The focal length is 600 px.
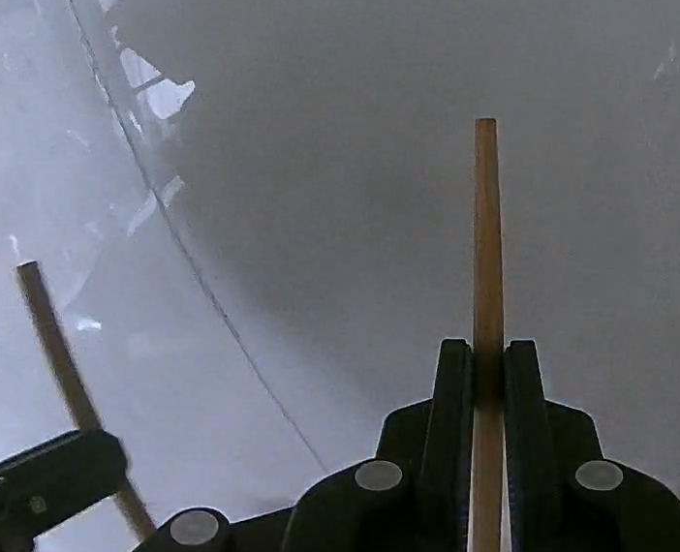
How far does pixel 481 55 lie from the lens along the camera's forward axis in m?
0.123

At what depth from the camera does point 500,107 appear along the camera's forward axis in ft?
0.422

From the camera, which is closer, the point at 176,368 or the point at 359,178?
the point at 359,178

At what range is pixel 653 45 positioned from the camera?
4.37 inches

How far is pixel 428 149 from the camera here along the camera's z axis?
0.139 metres

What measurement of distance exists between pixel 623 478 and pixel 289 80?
11.2cm

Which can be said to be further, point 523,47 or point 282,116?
point 282,116

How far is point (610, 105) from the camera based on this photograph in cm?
12.1

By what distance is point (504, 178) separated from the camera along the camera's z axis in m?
0.138

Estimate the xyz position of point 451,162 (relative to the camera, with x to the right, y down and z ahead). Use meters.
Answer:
(0.026, -0.027, 0.139)

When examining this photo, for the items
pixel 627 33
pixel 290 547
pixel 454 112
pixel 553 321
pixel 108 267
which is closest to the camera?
pixel 290 547

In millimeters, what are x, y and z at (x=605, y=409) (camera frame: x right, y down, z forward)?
(80, 43, 170)

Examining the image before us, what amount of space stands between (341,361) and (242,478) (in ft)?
0.278

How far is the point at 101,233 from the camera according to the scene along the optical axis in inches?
7.08

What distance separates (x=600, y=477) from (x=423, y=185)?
0.291ft

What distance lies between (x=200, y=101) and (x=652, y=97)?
111 mm

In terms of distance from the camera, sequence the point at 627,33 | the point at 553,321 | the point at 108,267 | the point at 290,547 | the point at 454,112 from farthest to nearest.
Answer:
the point at 108,267
the point at 553,321
the point at 454,112
the point at 627,33
the point at 290,547

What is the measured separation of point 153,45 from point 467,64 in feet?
0.263

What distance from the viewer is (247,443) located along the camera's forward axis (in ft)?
0.710

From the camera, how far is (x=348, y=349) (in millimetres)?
179

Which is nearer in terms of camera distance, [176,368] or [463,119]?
[463,119]

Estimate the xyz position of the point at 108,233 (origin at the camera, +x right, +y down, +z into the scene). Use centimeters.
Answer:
(-7.4, -1.1, 17.9)

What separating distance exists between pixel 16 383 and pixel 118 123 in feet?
0.494
